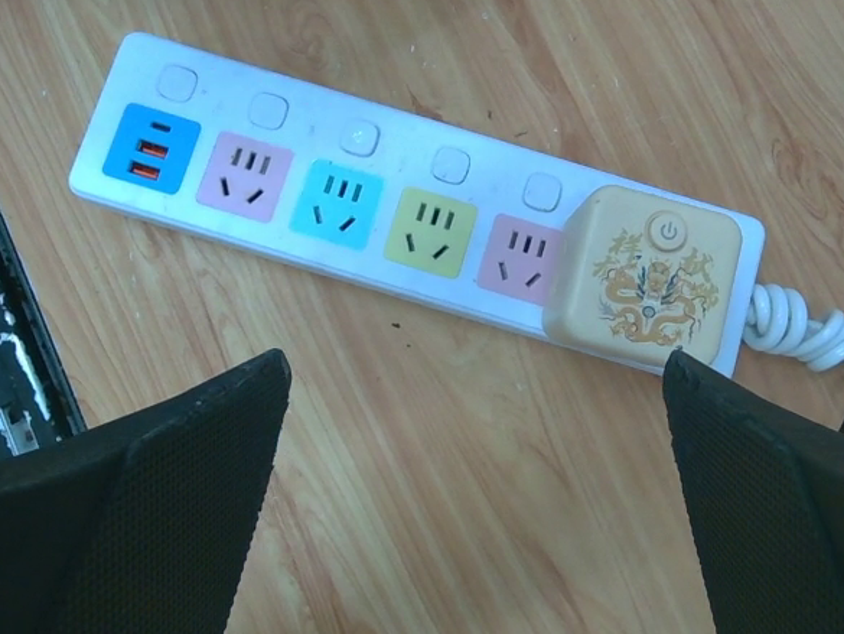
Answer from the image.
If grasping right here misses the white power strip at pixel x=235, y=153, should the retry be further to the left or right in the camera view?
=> Left
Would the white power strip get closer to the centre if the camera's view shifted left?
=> Yes
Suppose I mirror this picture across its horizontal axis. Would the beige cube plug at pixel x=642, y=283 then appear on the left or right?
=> Right
